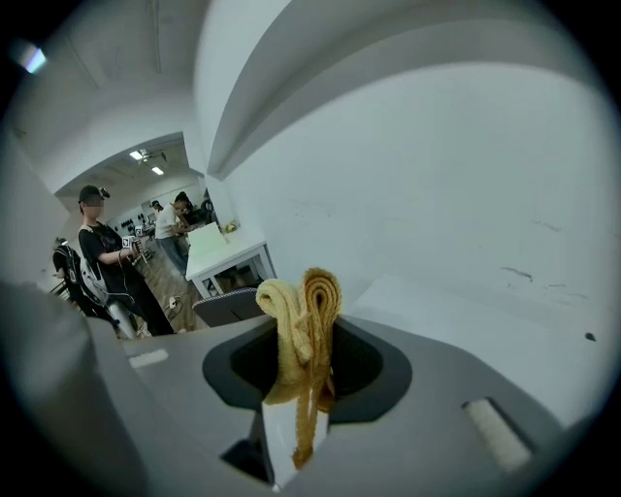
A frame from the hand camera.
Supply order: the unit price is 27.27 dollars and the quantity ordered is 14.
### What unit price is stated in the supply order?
The stated unit price is 27.27 dollars.

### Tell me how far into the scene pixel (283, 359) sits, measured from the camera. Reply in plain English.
Its depth is about 8.1cm.

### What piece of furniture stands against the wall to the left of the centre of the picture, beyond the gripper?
A white table.

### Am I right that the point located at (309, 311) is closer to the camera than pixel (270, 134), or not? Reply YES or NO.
YES

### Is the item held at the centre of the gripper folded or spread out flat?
It is folded over on itself.

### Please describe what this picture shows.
A wide-angle view shows a grey gripper holding yellow fabric in a white-walled room, with people standing near a white table in the background.

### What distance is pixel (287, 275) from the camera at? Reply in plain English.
Somewhere near 99.0cm.

